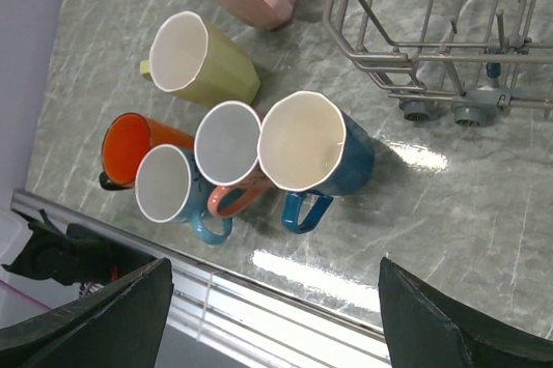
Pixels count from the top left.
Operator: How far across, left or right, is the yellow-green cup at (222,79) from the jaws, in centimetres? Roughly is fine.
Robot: Should be 7 centimetres left.
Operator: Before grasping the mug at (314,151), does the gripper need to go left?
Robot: No.
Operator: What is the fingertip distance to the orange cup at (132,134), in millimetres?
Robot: approx 426 millimetres
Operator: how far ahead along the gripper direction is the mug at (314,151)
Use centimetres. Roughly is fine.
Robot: 19 centimetres or so.
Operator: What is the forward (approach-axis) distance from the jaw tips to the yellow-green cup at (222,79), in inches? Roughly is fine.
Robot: 12 inches forward.
